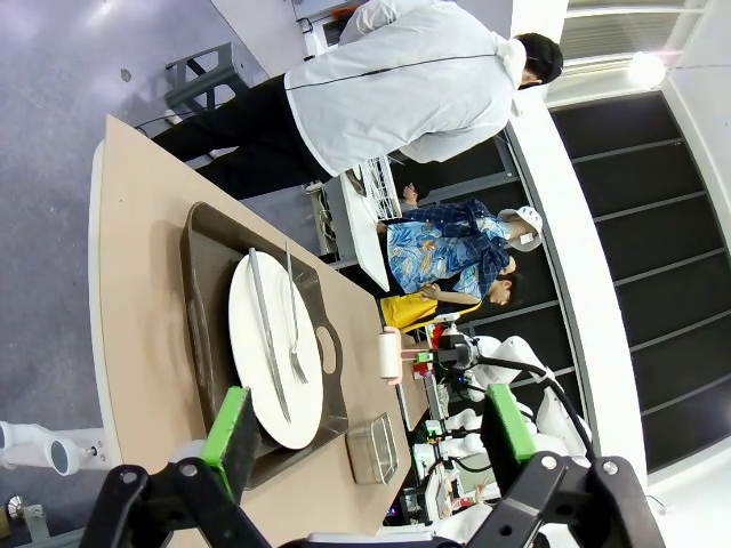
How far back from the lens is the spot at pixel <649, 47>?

Its depth is about 359.0 cm.

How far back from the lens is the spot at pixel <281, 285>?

Its depth is about 57.1 cm.

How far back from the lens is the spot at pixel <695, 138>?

Its depth is about 377.8 cm.

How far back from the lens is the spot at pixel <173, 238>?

Its depth is about 38.5 cm.

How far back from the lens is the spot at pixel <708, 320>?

Its depth is about 359.5 cm.

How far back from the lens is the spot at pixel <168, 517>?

Its depth is about 8.3 cm.

